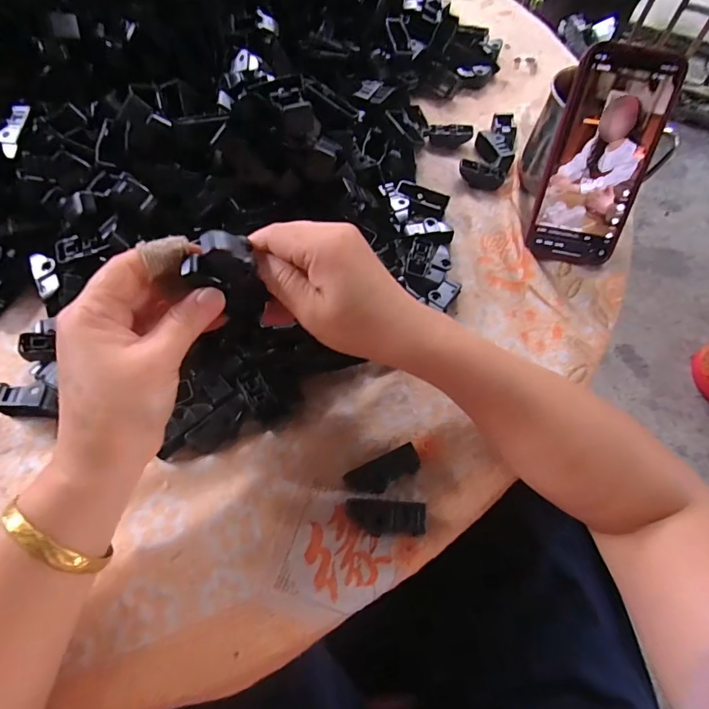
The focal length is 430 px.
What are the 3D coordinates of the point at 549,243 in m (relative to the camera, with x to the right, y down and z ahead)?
(0.170, -0.097, 0.380)

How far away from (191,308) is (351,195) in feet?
0.520

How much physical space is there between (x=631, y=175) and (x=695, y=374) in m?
0.977

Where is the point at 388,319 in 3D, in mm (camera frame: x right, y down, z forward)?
(19, -19, 238)

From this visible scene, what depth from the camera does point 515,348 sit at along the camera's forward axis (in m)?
0.340

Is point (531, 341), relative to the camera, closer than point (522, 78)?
Yes

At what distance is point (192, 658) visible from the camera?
0.807 ft

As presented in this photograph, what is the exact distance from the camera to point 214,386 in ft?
1.005

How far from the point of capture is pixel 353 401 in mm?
319

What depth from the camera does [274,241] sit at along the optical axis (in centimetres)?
24.3

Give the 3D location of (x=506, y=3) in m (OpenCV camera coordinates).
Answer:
(0.202, -0.467, 0.579)

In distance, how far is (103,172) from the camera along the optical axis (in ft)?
1.027

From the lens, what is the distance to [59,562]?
0.654 feet

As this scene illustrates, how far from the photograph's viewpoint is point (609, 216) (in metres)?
0.361

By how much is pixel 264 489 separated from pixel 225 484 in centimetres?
2.6

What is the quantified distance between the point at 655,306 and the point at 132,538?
1270 mm

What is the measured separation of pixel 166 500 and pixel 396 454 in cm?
15.2

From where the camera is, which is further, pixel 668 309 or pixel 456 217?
pixel 668 309

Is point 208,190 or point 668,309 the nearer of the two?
point 208,190

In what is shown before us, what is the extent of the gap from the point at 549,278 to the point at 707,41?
1.375m

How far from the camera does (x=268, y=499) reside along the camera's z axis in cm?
28.1

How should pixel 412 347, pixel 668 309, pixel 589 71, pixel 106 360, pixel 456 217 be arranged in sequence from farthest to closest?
pixel 668 309
pixel 456 217
pixel 589 71
pixel 412 347
pixel 106 360

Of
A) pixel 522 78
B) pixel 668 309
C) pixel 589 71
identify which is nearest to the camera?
pixel 589 71
